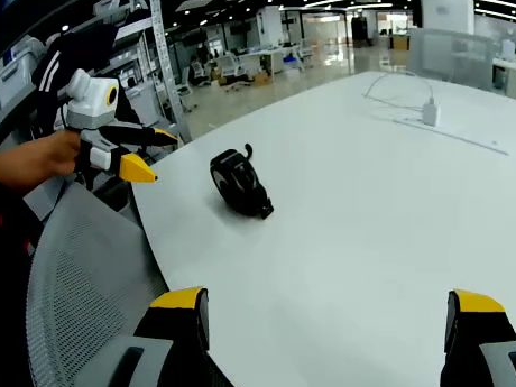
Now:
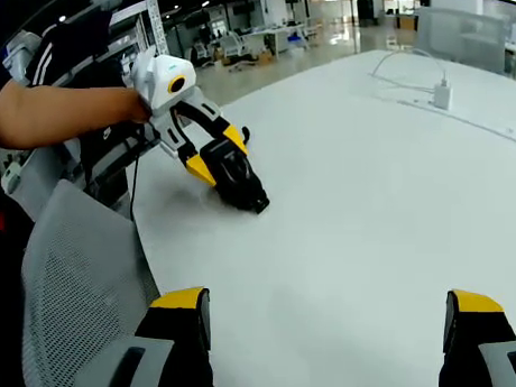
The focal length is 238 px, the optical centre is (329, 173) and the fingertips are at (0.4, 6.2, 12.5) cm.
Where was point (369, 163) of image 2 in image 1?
[364, 175]
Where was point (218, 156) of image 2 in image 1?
[228, 166]
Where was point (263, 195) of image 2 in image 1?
[268, 203]
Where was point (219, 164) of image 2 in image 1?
[229, 173]
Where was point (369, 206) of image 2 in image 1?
[364, 214]
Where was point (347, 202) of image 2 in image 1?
[344, 211]
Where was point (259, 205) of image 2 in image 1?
[265, 212]
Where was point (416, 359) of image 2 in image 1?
[415, 367]
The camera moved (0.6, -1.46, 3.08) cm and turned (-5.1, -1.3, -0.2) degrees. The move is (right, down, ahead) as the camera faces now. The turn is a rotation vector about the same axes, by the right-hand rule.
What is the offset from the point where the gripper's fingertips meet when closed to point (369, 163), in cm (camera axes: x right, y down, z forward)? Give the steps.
In image 1: (364, 175)
Lens distortion: small
Corrected for the turn = (364, 175) rotated by (5.1, 1.3, 0.2) degrees = (370, 154)
Parallax in y = 154 - 163 = -9 px, too small to triangulate
Depth ≈ 34.6 cm
Right of the camera = (x - centre x) * depth / focal length = (369 - 329) * 34.6 / 238 = 5.8 cm
Down from the camera = (y - centre y) * depth / focal length = (163 - 173) * 34.6 / 238 = -1.5 cm
Offset = (right, down, depth) - fingertips = (5.8, -1.5, 34.6) - (0.4, 6.2, 12.5) = (5.4, -7.7, 22.1) cm
Between the fingers? no
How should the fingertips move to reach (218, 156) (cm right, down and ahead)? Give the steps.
In image 1: (228, 166)
Lens distortion: too large to triangulate
Depth ≈ 26.9 cm
Right of the camera ≈ -13.6 cm
Down from the camera ≈ -2.1 cm
Offset = (right, down, depth) - fingertips = (-13.6, -2.1, 26.9) - (0.4, 6.2, 12.5) = (-14.0, -8.3, 14.4) cm
Between the fingers? no
